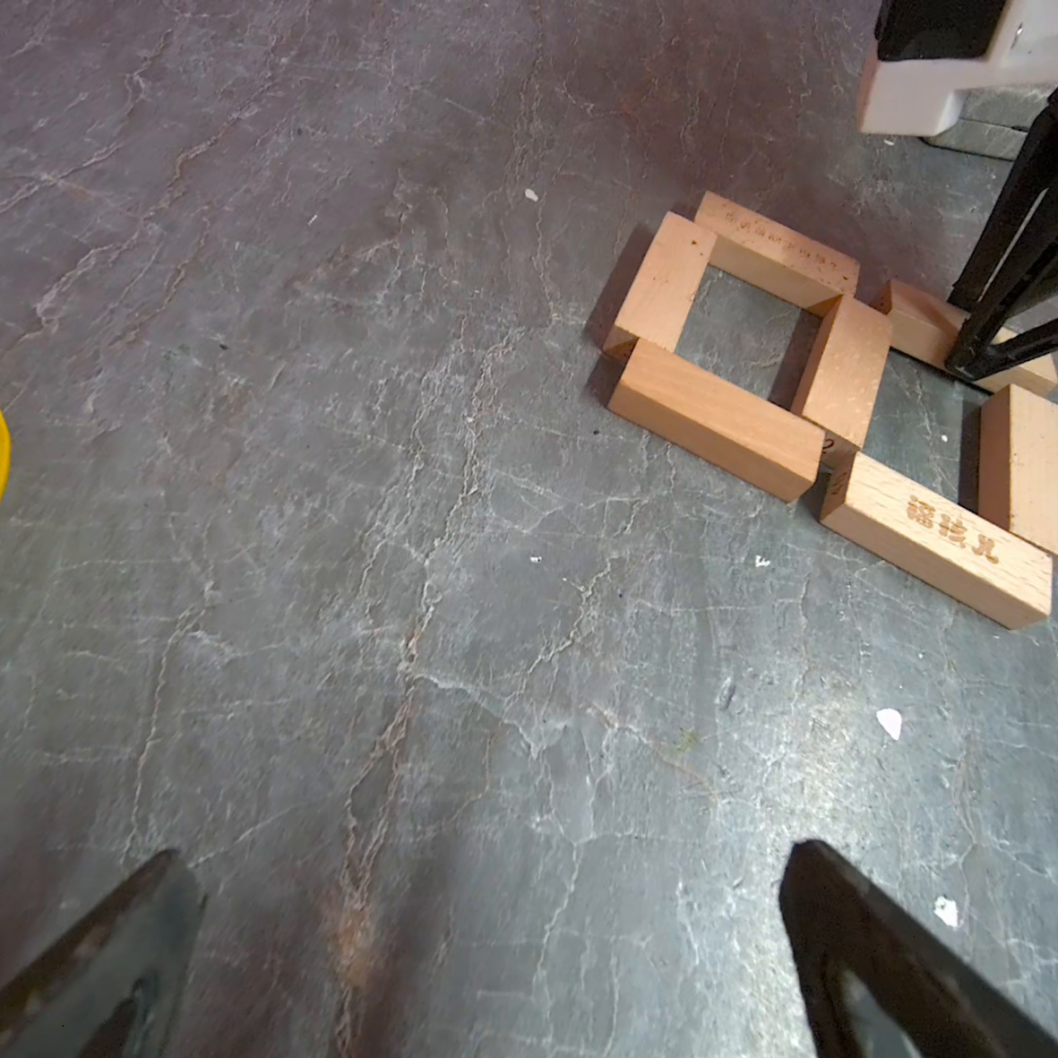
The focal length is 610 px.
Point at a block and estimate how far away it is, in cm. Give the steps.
Pixel: (895, 517)
Edges: (921, 580), (960, 508)
Span in pixels = √((960 − 921)² + (580 − 508)²) = 82 px
Actual span ≈ 2.9 cm
Depth = focal length × actual span ÷ span in pixels = 610 × 2.9 ÷ 82 = 21.6 cm
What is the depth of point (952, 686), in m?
0.203
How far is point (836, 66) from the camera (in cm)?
38.0
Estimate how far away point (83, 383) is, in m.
0.197
